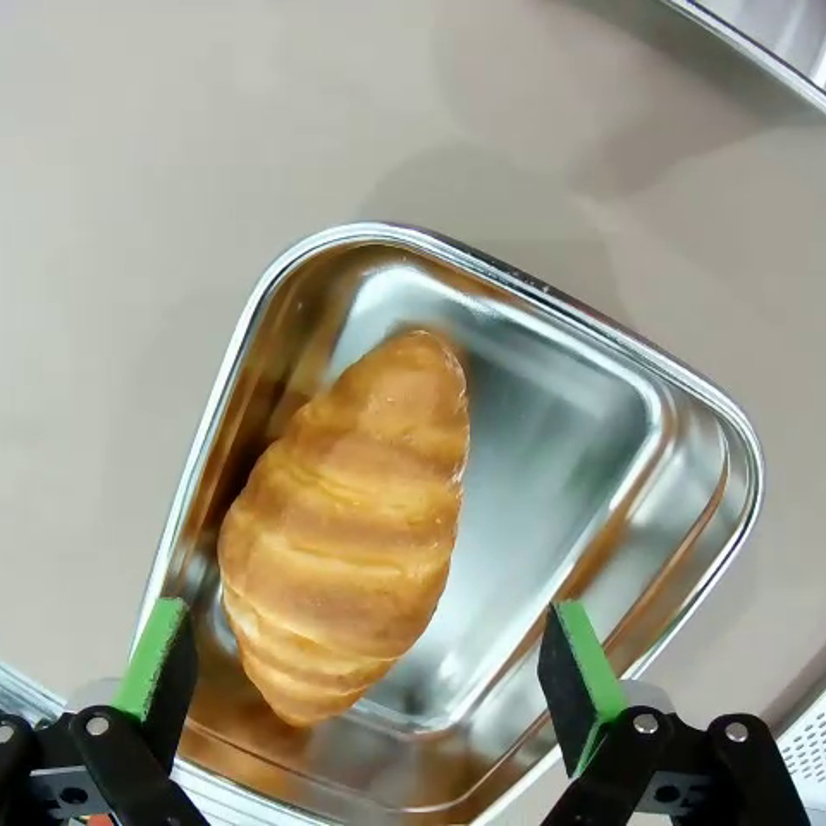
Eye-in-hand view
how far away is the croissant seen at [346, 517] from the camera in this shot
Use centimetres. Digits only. 16.3
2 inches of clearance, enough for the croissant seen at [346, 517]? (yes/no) No
